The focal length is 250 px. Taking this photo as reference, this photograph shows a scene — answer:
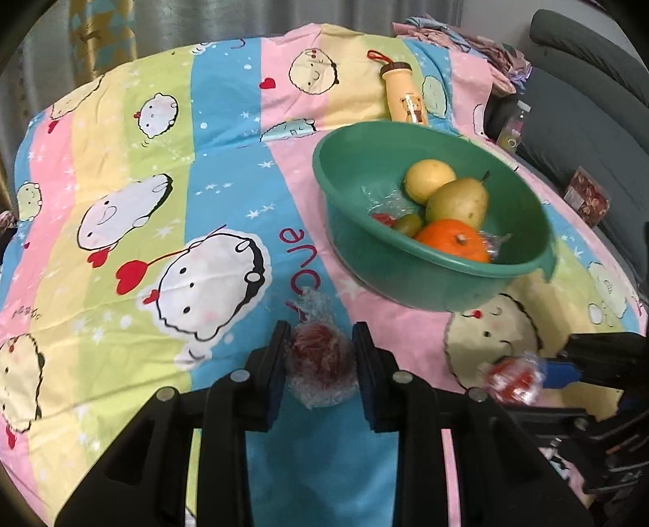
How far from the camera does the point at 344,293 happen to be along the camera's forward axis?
0.622ft

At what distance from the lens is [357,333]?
0.360 ft

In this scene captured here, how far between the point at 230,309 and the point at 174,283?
0.207 feet

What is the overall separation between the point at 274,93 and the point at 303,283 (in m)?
0.338

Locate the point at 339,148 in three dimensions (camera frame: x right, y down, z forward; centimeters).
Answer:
(1.3, -10.3, 21.0)

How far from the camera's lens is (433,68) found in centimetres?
42.1

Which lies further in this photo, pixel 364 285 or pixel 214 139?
pixel 214 139

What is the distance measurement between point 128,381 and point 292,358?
0.469ft

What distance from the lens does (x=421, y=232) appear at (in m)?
0.175

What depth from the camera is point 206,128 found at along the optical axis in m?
0.346

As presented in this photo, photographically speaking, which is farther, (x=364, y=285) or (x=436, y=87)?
(x=436, y=87)

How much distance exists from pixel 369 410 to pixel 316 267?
140mm

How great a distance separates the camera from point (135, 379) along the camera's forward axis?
131 mm

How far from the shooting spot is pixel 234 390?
0.070m

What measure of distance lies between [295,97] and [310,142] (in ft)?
0.320

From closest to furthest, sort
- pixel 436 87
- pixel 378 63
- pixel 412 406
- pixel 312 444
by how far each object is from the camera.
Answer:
1. pixel 412 406
2. pixel 312 444
3. pixel 378 63
4. pixel 436 87

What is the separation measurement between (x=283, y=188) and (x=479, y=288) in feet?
0.724

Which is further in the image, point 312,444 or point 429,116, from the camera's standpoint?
point 429,116

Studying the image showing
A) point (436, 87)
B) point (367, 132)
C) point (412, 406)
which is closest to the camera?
point (412, 406)

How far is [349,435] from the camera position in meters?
0.122

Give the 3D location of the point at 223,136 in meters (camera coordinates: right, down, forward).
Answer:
(-0.170, -0.215, 0.365)

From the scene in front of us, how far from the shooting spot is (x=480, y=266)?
0.109m

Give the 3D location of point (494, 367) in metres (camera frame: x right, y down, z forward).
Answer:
(0.086, 0.052, 0.098)
